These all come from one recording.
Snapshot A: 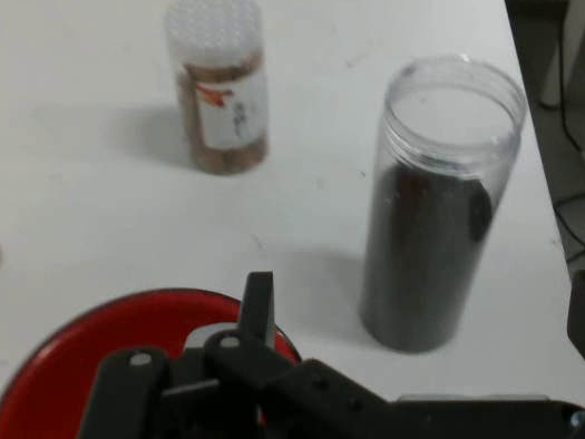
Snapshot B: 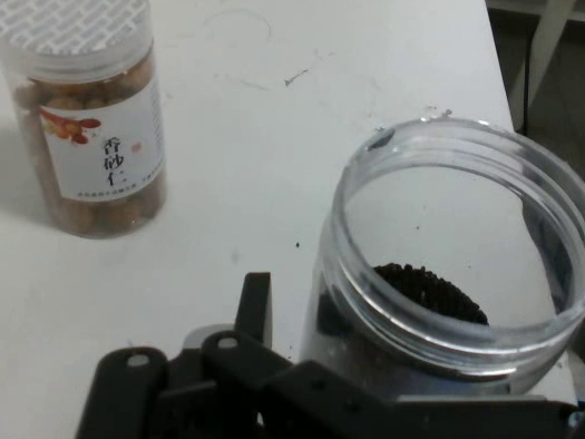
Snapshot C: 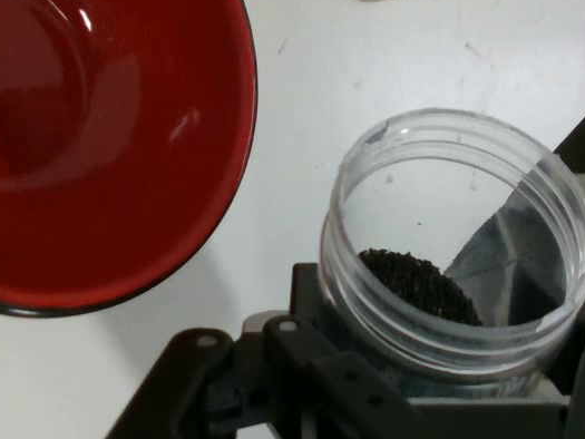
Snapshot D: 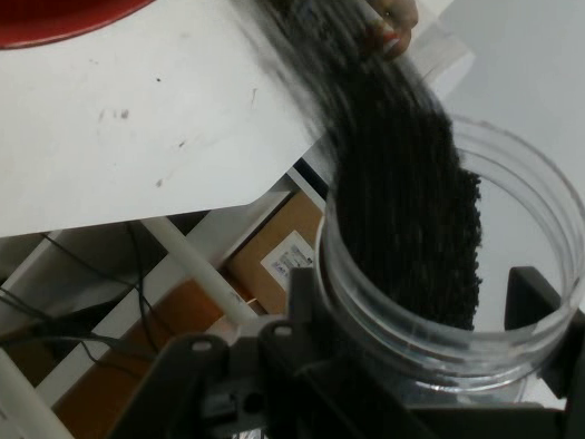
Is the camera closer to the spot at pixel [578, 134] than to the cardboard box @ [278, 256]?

yes

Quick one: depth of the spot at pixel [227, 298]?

116.3cm

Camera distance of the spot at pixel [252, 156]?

65.1cm

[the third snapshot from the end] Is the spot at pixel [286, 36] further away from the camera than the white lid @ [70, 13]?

yes

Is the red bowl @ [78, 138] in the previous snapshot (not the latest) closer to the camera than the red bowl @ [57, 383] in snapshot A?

yes

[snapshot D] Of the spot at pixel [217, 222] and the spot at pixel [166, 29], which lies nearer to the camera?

the spot at pixel [166, 29]

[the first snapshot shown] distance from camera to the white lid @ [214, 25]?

42.9cm

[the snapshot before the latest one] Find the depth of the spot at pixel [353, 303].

15.3cm

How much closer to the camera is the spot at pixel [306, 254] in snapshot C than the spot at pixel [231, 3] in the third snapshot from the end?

9.2cm

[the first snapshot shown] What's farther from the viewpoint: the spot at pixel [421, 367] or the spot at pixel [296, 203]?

the spot at pixel [296, 203]

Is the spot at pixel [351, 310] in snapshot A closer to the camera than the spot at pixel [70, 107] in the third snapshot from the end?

no

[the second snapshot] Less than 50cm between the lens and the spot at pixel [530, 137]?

no

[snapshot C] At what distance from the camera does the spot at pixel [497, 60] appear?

55.2cm

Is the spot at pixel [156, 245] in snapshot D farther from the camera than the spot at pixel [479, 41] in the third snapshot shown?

yes

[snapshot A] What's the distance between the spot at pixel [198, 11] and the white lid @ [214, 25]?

1.8cm

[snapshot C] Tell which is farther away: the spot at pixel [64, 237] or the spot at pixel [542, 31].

the spot at pixel [542, 31]

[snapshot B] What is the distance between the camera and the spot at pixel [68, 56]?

26.1cm

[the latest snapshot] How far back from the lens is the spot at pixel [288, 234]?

136.3cm

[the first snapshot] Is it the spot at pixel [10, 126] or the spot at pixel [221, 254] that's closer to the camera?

the spot at pixel [221, 254]

